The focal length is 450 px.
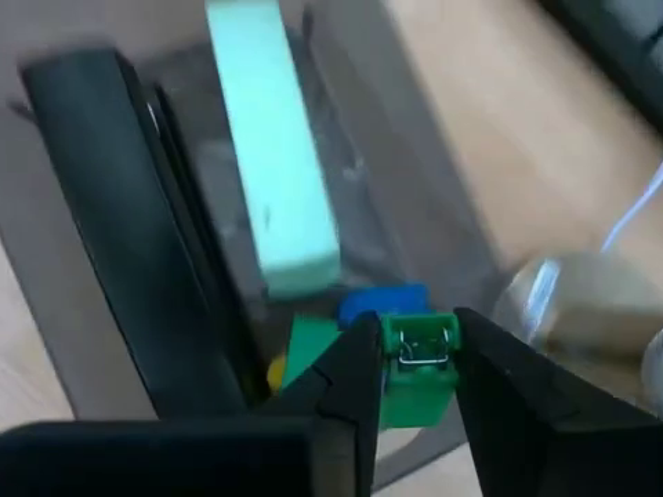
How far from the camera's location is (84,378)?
0.20 metres

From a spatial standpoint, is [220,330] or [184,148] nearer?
[220,330]

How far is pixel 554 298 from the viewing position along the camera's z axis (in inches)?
7.75

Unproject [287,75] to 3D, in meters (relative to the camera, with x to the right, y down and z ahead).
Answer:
(-0.016, -0.064, 0.168)

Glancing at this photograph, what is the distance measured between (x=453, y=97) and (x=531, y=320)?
0.12m

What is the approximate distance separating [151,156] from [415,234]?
0.12 meters

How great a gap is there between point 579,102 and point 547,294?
107mm

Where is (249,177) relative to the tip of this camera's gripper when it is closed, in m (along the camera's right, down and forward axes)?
(-0.048, -0.044, 0.048)

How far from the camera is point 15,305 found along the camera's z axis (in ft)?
0.65

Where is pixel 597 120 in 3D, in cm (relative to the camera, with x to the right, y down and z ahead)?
(14.1, -6.8, 22.5)

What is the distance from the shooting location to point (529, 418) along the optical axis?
0.198 ft

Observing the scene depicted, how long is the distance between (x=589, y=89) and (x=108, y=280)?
24.2 centimetres

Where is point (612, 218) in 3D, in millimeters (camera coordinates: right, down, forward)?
(147, -15, 220)

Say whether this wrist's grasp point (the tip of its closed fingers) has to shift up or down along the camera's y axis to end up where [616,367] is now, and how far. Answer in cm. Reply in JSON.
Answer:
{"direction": "down", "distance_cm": 2.5}

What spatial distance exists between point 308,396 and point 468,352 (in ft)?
0.12

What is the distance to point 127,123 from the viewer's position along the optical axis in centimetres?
15.1

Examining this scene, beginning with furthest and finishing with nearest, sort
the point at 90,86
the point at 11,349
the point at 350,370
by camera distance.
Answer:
the point at 11,349 → the point at 90,86 → the point at 350,370

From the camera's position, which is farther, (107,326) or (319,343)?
(107,326)

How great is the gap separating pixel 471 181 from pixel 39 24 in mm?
211

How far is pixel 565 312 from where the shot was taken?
0.20 meters

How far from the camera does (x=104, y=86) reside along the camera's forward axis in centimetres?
15.1

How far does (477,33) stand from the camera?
22.6cm

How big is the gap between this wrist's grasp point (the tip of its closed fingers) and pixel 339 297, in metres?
0.10

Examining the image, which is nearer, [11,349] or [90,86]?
[90,86]

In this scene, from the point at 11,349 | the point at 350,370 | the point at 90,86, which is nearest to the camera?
the point at 350,370

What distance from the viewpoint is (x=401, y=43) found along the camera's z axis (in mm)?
223

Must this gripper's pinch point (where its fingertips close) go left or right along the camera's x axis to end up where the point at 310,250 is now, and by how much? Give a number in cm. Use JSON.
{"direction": "left", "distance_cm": 2.7}
